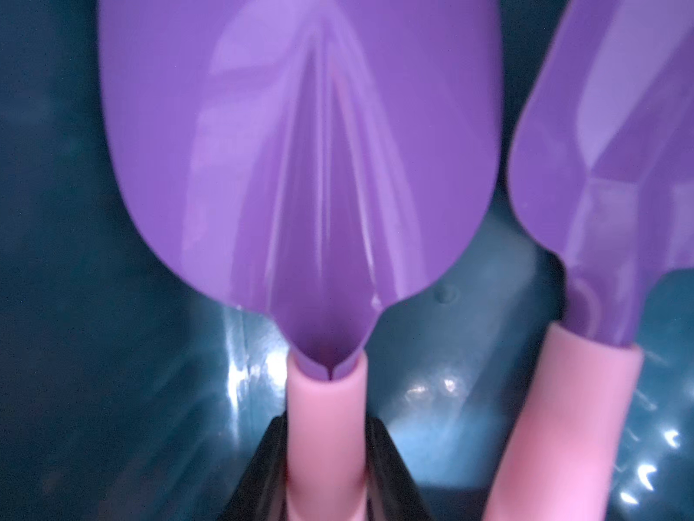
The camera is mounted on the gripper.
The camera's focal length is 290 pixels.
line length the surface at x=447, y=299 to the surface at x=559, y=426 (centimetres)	3.8
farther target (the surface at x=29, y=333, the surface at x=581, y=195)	surface at x=581, y=195
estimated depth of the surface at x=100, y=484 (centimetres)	5.6
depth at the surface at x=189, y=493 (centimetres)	8.3
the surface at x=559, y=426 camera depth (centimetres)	7.6
